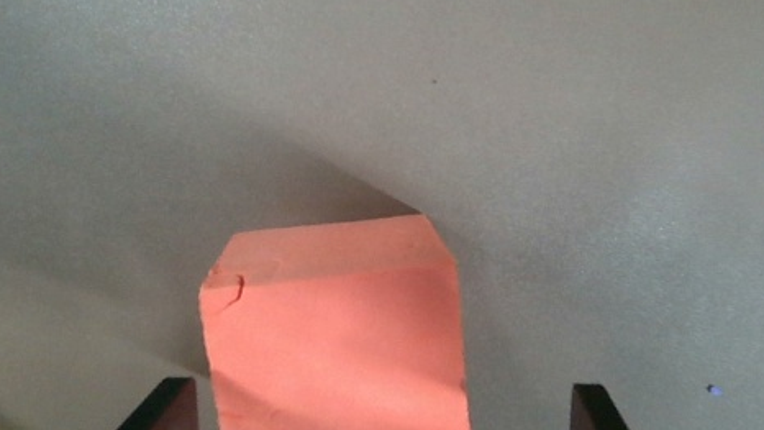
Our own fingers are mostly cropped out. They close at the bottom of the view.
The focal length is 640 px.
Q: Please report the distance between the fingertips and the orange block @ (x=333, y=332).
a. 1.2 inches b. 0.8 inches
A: a
